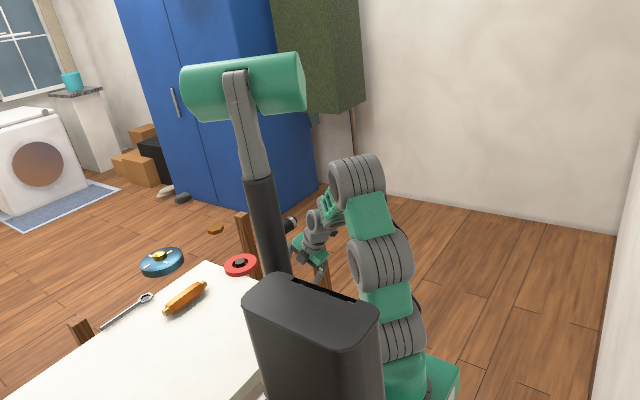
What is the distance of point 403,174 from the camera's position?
11.086 ft

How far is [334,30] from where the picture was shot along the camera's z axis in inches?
105.81

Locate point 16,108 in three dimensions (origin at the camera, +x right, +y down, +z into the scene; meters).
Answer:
(-3.411, -1.028, 4.600)

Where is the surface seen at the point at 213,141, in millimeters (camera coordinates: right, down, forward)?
(-885, -486, 3400)

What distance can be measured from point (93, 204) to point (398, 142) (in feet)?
10.396

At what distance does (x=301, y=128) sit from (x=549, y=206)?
1.967 m

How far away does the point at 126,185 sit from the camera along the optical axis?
15.114 feet

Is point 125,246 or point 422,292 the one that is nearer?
point 422,292

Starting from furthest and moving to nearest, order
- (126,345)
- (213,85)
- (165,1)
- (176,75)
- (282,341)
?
(176,75) → (165,1) → (126,345) → (213,85) → (282,341)

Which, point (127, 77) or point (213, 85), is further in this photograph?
point (127, 77)

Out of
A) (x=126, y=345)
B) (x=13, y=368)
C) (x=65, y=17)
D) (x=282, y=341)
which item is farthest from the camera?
(x=65, y=17)

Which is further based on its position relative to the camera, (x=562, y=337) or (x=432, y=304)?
(x=432, y=304)

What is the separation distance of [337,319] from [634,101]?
2.548m

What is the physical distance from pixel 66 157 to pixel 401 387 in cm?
469.1

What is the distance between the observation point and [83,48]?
530.8 centimetres

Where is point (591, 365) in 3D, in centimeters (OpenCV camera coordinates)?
(121.2, 73.9, 182.8)

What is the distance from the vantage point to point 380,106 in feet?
10.585

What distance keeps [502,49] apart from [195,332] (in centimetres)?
240.7

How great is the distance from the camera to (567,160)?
2.606 m

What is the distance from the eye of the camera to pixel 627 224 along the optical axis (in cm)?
172.4

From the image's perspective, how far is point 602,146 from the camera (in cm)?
245.9

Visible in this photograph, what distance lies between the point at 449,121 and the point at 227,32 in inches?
65.74

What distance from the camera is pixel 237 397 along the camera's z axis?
1.023 meters
